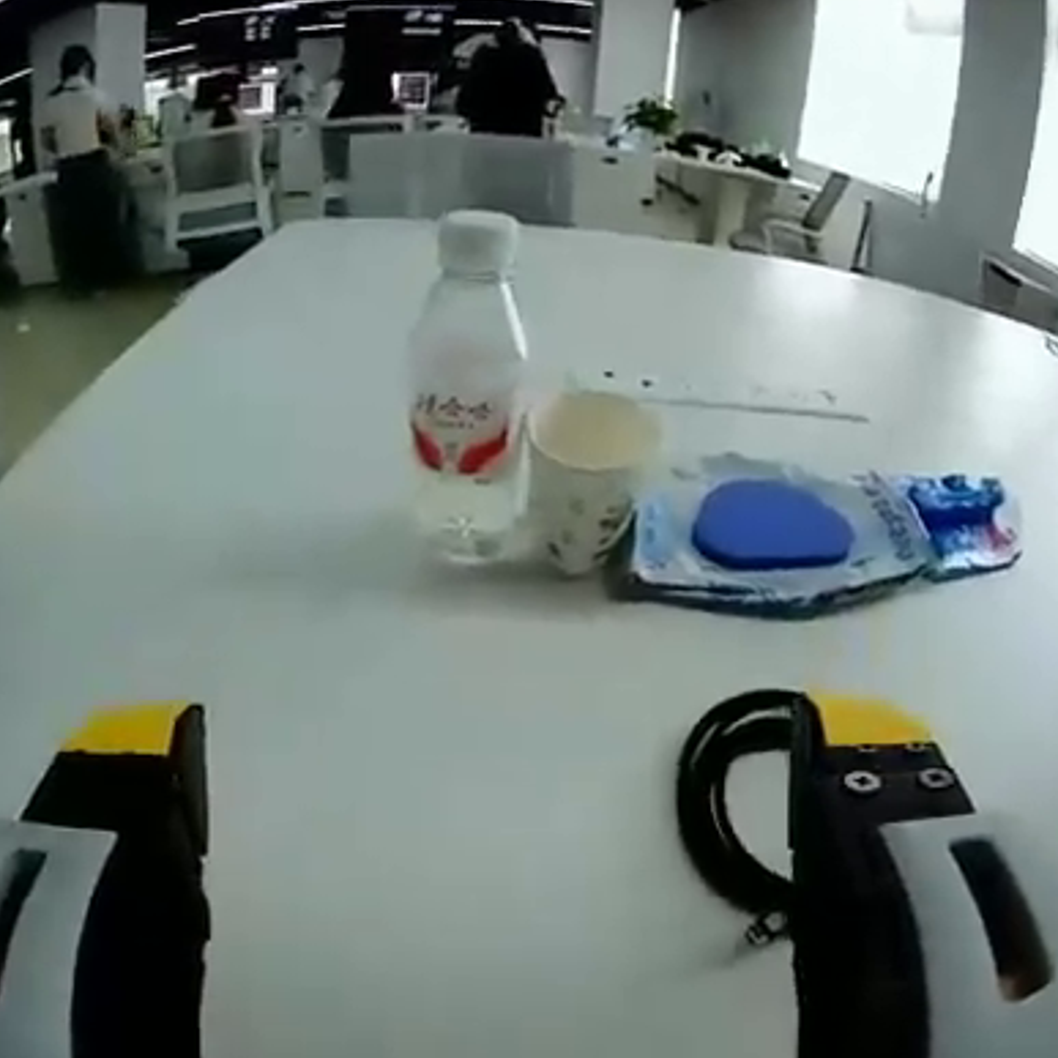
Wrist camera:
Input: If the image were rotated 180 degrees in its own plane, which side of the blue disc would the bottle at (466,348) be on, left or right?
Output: right
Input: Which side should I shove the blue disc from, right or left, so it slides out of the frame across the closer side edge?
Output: left
